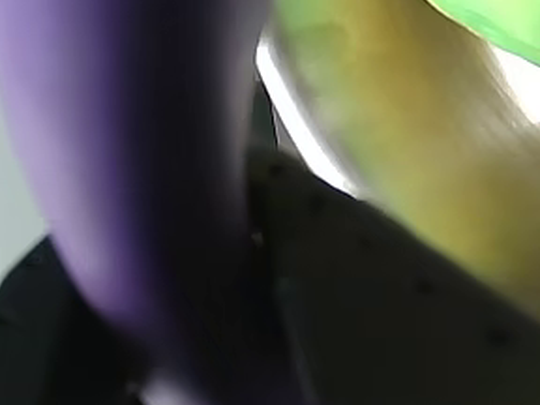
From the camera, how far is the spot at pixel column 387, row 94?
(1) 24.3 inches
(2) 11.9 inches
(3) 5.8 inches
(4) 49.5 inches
2
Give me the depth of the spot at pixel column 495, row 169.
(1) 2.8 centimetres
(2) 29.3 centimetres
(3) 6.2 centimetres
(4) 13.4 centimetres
2
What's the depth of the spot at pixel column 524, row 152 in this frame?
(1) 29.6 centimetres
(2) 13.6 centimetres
1
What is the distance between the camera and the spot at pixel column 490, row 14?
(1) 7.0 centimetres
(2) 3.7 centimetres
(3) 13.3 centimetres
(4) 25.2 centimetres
4
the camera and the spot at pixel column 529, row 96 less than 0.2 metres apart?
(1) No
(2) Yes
1
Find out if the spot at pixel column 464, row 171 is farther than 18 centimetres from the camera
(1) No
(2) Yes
2
